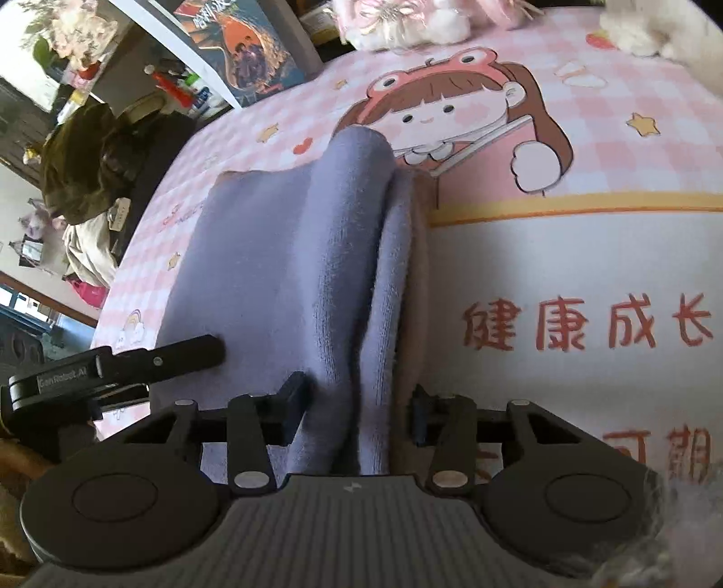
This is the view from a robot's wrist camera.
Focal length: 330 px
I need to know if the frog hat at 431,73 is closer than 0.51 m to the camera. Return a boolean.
true
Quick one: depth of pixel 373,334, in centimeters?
12.3 cm, roughly.
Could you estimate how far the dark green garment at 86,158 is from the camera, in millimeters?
513 mm, roughly.
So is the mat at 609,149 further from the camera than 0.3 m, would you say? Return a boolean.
false
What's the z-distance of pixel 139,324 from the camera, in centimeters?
I'd estimate 36.9 cm.
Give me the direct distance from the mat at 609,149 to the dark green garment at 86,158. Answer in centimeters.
They're about 84.3 cm apart.
